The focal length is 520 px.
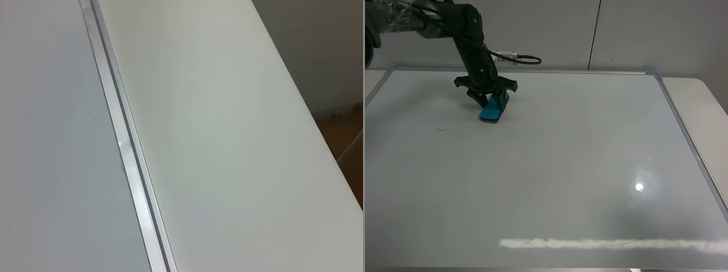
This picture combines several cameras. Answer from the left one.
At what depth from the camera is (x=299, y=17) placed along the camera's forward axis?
0.93 meters

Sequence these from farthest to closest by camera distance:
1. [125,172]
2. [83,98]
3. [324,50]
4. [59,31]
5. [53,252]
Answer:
[324,50], [59,31], [83,98], [125,172], [53,252]

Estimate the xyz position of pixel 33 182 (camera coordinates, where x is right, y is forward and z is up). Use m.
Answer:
(-0.111, 0.399, -0.035)

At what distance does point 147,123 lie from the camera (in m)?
0.43

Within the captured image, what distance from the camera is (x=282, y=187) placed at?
0.40 m

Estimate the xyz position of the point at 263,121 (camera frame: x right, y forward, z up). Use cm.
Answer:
(6.9, 44.0, 1.2)

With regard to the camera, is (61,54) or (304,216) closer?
(304,216)

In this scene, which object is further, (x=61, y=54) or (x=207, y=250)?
(x=61, y=54)

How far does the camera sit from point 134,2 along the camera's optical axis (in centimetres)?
52.2

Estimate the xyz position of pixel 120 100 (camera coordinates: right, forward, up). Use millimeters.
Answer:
(-52, 450, 31)

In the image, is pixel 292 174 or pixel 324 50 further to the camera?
pixel 324 50

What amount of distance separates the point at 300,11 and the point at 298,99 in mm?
507

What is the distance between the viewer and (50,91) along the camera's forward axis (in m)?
0.45

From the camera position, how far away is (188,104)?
17.62 inches

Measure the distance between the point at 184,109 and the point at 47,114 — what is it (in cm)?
11.4

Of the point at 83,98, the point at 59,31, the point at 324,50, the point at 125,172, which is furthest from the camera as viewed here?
the point at 324,50

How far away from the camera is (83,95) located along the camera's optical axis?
452 mm

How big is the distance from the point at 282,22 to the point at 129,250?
0.66 meters

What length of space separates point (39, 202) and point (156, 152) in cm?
9.5

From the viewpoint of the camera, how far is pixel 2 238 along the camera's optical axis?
0.37 m

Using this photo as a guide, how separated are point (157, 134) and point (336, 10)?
63.1 centimetres

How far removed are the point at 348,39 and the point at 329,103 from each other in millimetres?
233

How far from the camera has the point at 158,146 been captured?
0.42 m
